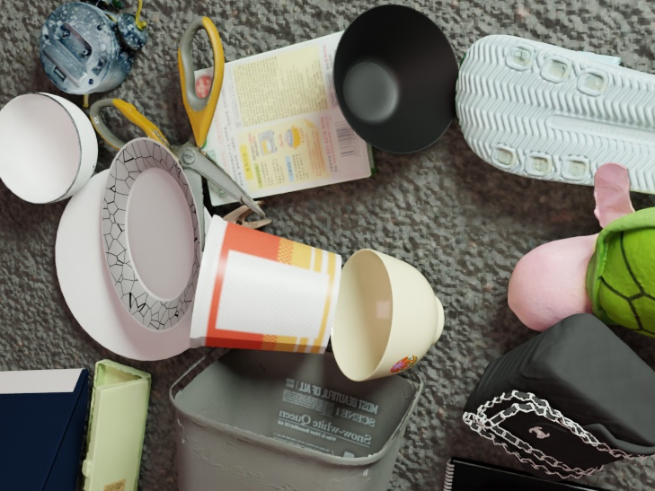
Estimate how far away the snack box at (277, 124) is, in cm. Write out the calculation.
Edges: (202, 150), (344, 116)
True size across the line of sight ≈ 13.8 cm
Size in the image = √((344 - 202)² + (150 - 116)²) = 146 px
Focal length ≈ 820 px
Distance = focal length · true size / size in the image = 820 · 13.8 / 146 = 77.5 cm
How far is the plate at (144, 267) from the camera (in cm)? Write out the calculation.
Edges: (144, 168), (144, 360)
True size across the line of sight ≈ 20.5 cm
Size in the image = 360 - 168 = 192 px
Distance = focal length · true size / size in the image = 820 · 20.5 / 192 = 87.6 cm
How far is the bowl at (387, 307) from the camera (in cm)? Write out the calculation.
Edges: (367, 248), (367, 380)
True size across the line of sight ≈ 11.9 cm
Size in the image = 380 - 248 = 132 px
Distance = focal length · true size / size in the image = 820 · 11.9 / 132 = 73.9 cm
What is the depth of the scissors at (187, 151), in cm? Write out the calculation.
Edges: (204, 17), (257, 216)
True size across the line of sight ≈ 19.9 cm
Size in the image = √((257 - 204)² + (216 - 17)²) = 206 px
Distance = focal length · true size / size in the image = 820 · 19.9 / 206 = 79.2 cm
